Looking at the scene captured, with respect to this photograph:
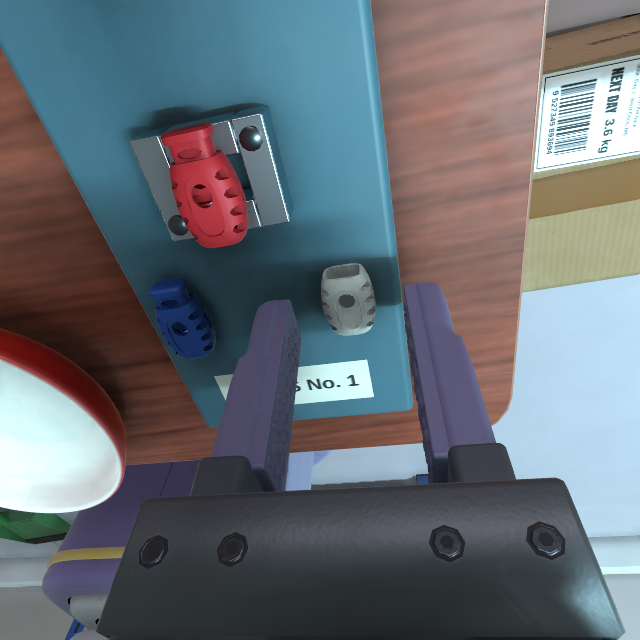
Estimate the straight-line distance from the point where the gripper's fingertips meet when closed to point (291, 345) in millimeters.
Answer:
22

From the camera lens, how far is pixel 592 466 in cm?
109.7

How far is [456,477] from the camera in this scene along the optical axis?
76 mm

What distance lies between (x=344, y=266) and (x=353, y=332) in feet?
0.070

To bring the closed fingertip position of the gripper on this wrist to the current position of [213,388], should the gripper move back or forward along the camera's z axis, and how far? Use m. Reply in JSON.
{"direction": "forward", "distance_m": 0.041}

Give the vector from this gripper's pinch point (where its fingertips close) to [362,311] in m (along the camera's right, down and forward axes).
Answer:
(0.004, 0.000, 0.001)

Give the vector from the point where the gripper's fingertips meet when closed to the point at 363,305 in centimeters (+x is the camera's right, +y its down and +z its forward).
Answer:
(0.4, -0.2, 0.0)

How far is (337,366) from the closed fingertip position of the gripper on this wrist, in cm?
3.5

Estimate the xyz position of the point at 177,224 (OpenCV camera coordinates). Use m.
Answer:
(-0.039, -0.026, 0.116)

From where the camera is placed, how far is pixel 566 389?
0.940 meters

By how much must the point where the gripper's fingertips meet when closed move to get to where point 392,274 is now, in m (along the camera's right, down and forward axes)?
(0.014, -0.012, 0.005)

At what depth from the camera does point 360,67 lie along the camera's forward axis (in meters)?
0.101

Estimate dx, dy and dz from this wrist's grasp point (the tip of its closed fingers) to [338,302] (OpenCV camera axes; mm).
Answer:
(-3, -3, 0)

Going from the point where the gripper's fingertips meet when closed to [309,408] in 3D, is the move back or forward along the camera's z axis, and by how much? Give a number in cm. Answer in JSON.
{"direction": "forward", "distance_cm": 4.5}

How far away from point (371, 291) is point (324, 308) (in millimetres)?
15

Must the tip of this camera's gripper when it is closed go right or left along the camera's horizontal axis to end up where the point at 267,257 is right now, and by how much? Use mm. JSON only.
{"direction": "left", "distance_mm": 25}

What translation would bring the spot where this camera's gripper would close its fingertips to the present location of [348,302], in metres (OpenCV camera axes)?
(0.000, -0.003, 0.010)

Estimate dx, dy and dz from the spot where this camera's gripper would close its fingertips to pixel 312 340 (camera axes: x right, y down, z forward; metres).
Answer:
(-0.012, 0.010, 0.023)

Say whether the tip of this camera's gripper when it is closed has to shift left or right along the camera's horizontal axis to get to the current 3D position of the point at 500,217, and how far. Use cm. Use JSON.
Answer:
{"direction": "right", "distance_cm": 4.8}

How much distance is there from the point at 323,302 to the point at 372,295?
0.015 metres
